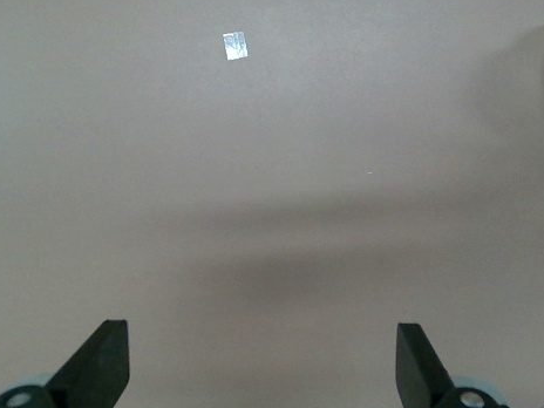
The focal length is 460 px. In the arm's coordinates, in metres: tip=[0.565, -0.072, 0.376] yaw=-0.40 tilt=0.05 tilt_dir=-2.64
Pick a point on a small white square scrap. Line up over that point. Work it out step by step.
Small white square scrap: at (236, 48)
Spot straight below the gripper: (295, 169)
Gap right in the image ≈ -0.067 m
Gap up in the image ≈ 0.143 m
Image right, in the arm's axes = (cos(yaw), sin(yaw)) = (cos(-0.40), sin(-0.40)) = (0.921, -0.389)
Image up, in the arm's axes = (-sin(yaw), cos(yaw)) = (0.389, 0.921)
Move = gap right × image right + gap up × image up = -0.067 × (0.921, -0.389) + 0.143 × (0.389, 0.921) = (-0.006, 0.158) m
Goal = tip + move = (0.565, -0.072) + (-0.006, 0.158) = (0.559, 0.086) m
Length of the move = √((-0.006)² + 0.158²) = 0.158 m
Lined up before moving (within 0.02 m)? 0.158 ≥ 0.02, so no
